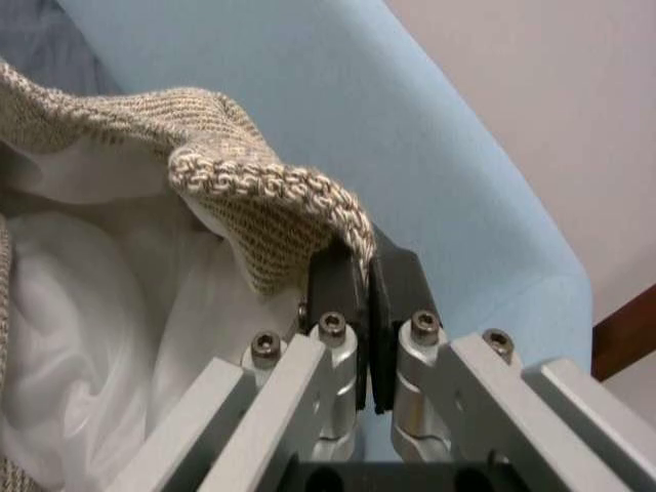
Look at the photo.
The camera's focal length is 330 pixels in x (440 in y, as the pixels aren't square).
[request] How far from the camera would you say the spot at pixel (313, 57) is?
[reply] 50.5 cm
[request] Which is closer to where the photo was taken from, the spot at pixel (385, 152) or the spot at pixel (336, 219)?
[reply] the spot at pixel (336, 219)
[request] The spot at pixel (336, 219) from the spot at pixel (568, 314), distance?
[reply] 44.9 cm
[request] distance from camera to the spot at pixel (455, 207)?
[reply] 46.9 cm
[request] Which is the more distant of the spot at pixel (619, 294) and the spot at pixel (568, 314)?
[reply] the spot at pixel (619, 294)
[request] Estimate the distance from the camera to the spot at pixel (372, 196).
[reply] 50.9 cm
